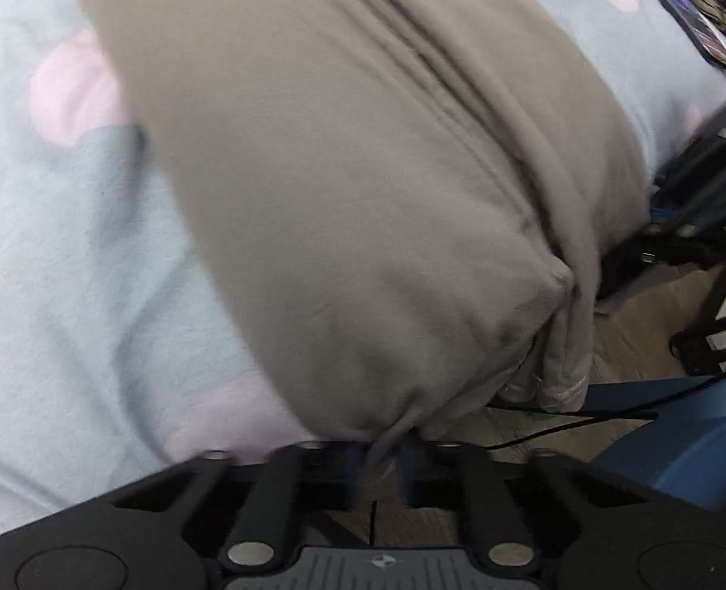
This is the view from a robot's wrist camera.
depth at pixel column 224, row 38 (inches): 4.6
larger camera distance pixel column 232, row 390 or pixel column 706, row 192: pixel column 706, row 192
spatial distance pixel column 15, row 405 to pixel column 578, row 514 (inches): 5.3
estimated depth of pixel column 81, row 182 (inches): 4.3
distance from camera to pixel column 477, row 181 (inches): 4.7
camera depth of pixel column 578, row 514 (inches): 2.4
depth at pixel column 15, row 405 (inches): 3.6
